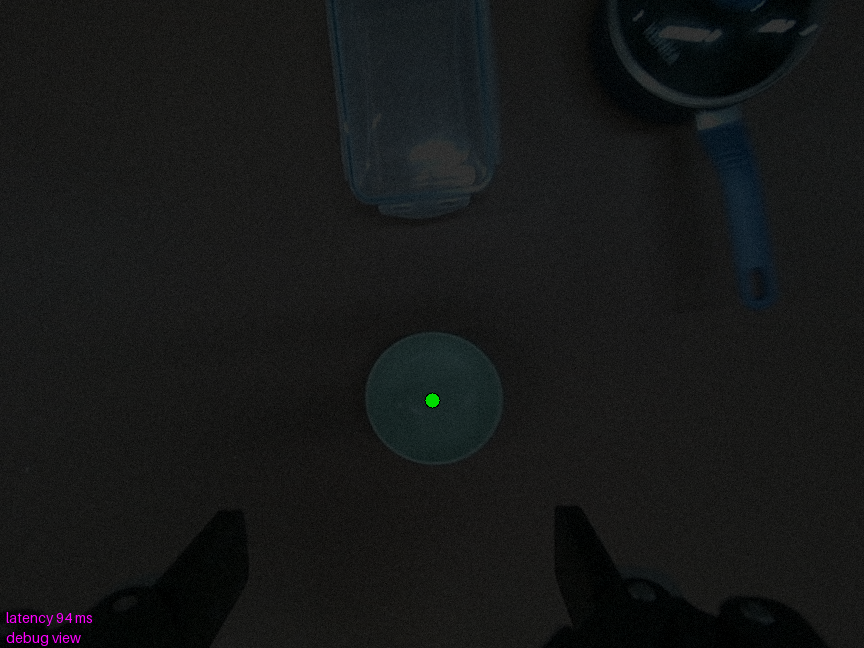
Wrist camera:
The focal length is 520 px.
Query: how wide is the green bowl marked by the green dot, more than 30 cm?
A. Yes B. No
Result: B. No
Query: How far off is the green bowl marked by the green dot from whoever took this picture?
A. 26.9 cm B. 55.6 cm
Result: B. 55.6 cm
